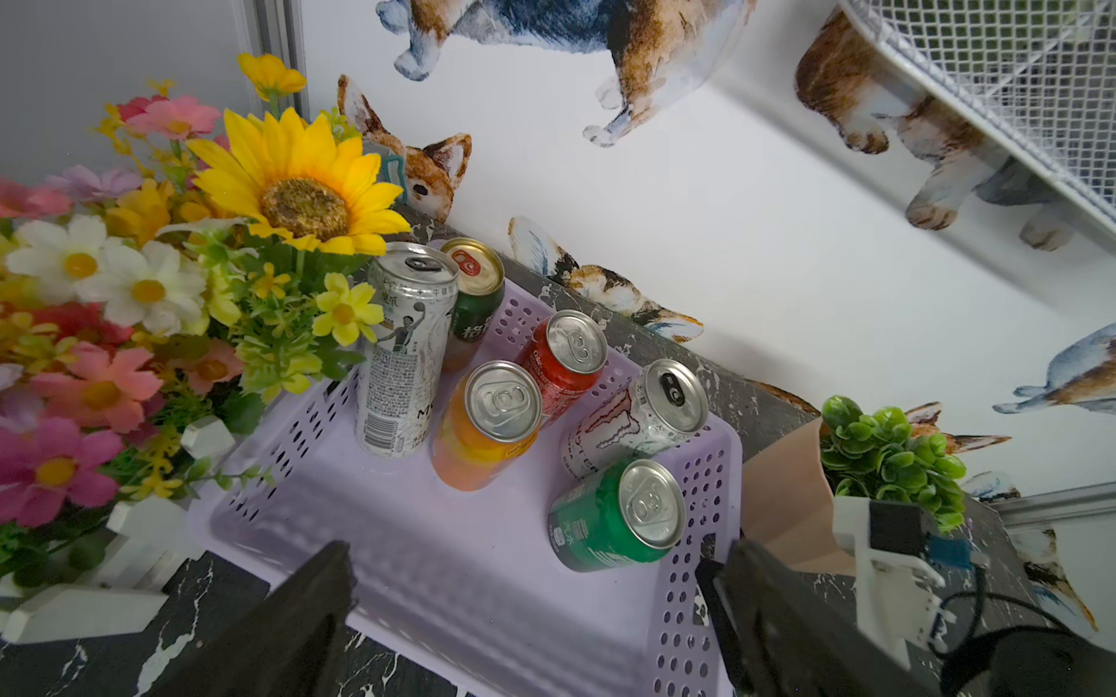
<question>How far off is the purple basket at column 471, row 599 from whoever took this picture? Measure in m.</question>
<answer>I'd estimate 0.296 meters.</answer>
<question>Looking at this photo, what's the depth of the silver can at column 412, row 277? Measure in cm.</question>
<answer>About 24.0 centimeters from the camera.</answer>
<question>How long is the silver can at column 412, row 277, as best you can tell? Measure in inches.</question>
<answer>Maybe 6.3 inches.</answer>
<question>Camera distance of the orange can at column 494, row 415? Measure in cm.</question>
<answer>Estimated at 25.8 centimeters.</answer>
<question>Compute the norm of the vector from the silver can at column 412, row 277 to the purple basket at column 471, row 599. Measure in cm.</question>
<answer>22.8 centimeters or so.</answer>
